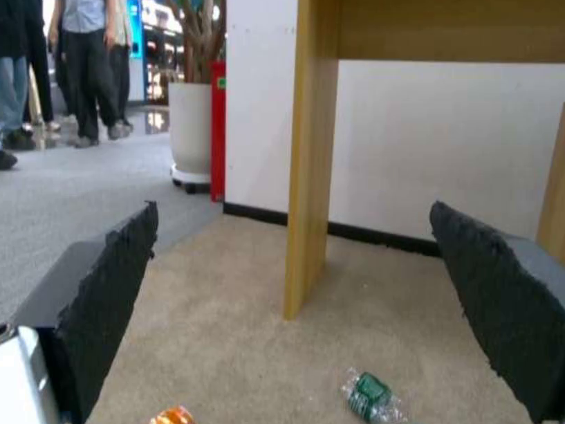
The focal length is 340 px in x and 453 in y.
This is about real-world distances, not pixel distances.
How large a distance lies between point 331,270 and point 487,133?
68.5 centimetres

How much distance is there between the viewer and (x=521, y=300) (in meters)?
0.085

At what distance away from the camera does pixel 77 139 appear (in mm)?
3097

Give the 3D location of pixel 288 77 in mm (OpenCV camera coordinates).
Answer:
(21, -436, 1464)

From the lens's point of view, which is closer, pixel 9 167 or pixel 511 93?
pixel 511 93

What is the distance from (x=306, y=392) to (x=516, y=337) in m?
0.665

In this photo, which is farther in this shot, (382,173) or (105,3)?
(105,3)

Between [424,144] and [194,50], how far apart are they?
133.6 cm

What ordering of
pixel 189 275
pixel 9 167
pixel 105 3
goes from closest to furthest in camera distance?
pixel 189 275, pixel 9 167, pixel 105 3

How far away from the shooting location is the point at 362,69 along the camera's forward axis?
4.435 ft

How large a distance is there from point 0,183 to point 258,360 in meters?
2.001

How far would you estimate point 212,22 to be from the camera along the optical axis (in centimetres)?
191.7

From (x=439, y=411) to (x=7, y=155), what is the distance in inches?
106.40

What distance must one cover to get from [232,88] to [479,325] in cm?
155.5

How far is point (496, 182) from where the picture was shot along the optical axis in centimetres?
125.1

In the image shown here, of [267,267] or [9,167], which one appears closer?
[267,267]

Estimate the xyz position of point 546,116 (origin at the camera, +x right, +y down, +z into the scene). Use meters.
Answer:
(0.903, -0.245, 1.177)

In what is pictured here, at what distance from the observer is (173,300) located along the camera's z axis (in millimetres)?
965

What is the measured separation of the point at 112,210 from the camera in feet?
5.252

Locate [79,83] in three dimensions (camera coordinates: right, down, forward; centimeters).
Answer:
(-182.6, -86.5, 291.8)

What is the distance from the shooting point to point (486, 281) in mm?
97

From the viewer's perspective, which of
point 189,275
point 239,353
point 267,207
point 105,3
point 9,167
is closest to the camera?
point 239,353

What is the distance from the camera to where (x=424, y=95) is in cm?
129.4
